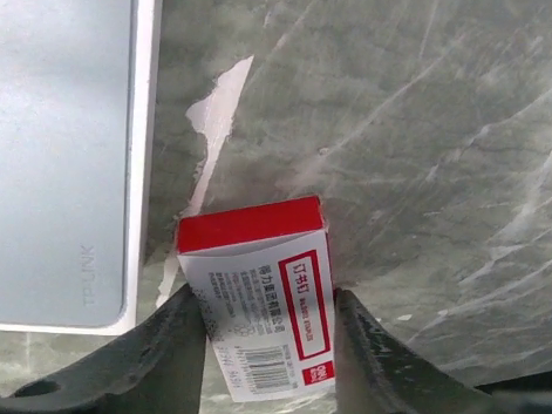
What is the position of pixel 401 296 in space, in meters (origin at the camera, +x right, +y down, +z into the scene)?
(0.041, 0.029, 0.162)

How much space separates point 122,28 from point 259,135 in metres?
0.046

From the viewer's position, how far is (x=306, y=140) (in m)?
0.124

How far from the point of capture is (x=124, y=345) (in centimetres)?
9.8

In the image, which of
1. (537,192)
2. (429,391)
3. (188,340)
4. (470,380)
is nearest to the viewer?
(429,391)

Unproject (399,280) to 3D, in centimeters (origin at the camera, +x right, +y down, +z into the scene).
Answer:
(3.9, 2.3, 15.8)

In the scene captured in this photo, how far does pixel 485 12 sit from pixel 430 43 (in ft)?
0.042

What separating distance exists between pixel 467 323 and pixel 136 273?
11.9cm

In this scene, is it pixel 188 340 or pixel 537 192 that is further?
pixel 537 192

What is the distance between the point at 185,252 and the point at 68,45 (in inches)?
2.30

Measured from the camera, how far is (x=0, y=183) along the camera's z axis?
97 mm

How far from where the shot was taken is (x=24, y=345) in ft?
0.521

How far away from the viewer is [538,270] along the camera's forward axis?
16.1 centimetres

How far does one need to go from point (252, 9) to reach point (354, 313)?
0.230 ft

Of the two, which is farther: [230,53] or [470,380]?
[470,380]

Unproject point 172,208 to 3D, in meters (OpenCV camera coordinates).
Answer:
(-0.027, 0.000, 0.132)

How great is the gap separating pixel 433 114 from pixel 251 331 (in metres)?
0.077

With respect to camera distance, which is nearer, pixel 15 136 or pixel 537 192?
pixel 15 136

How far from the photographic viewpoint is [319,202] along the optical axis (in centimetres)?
13.4

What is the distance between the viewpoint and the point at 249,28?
0.350 feet

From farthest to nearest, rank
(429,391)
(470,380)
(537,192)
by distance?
(470,380)
(537,192)
(429,391)

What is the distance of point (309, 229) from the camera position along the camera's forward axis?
0.418ft

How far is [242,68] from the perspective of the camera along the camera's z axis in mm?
112
